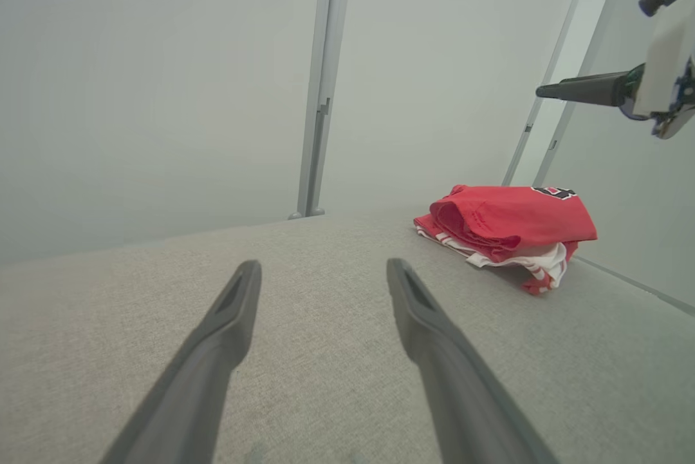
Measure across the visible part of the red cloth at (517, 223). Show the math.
Real span ≈ 20.9 cm
Endpoints: (415, 221), (594, 226)
Apparent span = √((594 - 415)² + (226 - 221)²) = 179 px
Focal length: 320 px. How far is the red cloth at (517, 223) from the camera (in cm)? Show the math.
Depth = focal length × real span / apparent span = 320 × 20.9 / 179 = 37.4 cm
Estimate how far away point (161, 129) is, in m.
0.505
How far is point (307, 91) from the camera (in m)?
0.639
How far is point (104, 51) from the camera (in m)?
0.420
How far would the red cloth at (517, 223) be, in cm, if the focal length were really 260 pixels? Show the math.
Depth = focal length × real span / apparent span = 260 × 20.9 / 179 = 30.4 cm
